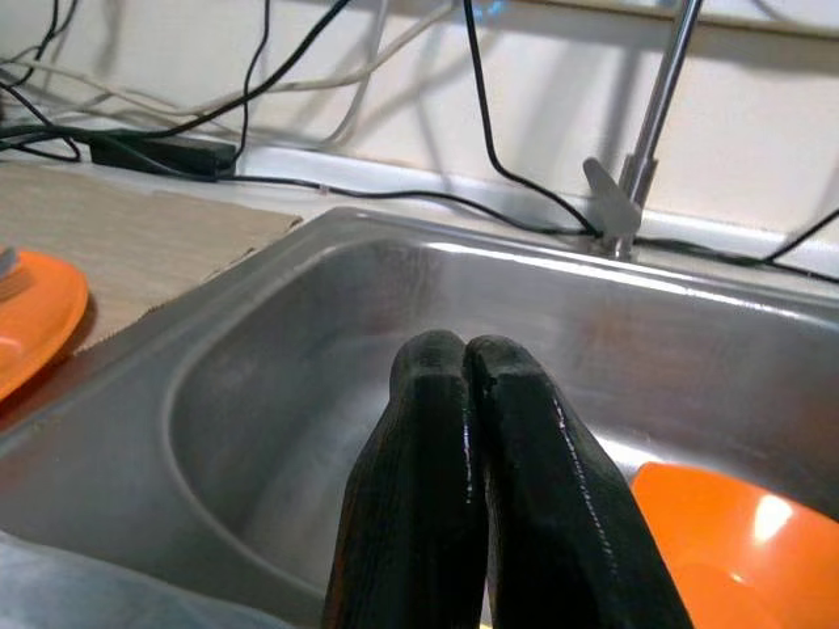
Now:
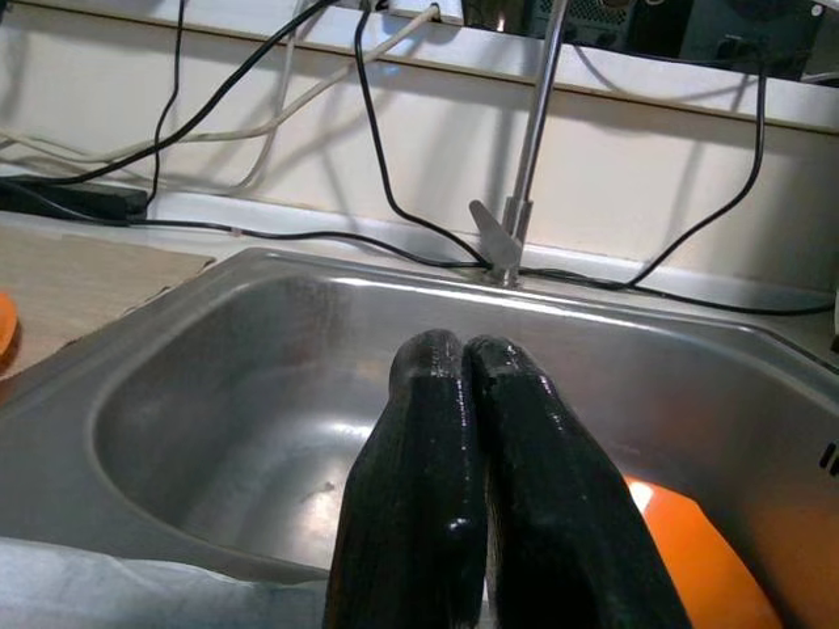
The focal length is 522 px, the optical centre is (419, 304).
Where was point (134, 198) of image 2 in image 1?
[223, 153]
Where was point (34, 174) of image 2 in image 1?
[129, 128]
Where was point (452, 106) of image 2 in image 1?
[569, 47]
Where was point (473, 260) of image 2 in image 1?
[581, 226]
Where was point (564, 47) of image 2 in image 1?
out of view
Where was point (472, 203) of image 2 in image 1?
[587, 162]
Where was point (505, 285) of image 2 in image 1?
[616, 256]
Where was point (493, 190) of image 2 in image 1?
[612, 146]
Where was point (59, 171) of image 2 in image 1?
[153, 124]
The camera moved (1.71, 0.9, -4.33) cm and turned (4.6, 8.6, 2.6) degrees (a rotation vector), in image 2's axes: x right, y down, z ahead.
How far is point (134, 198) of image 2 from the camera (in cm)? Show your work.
Match in image 1: (223, 153)
Lens distortion: small
Without the rotation = (223, 153) rotated by (-4.6, -8.6, -2.6) degrees = (126, 200)
Shift in x = 126 - 134 = -8 px, too small to triangulate
Depth ≈ 57.0 cm
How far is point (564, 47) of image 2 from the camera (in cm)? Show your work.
Match in image 1: out of view, so can't triangulate
Depth ≈ 51.5 cm
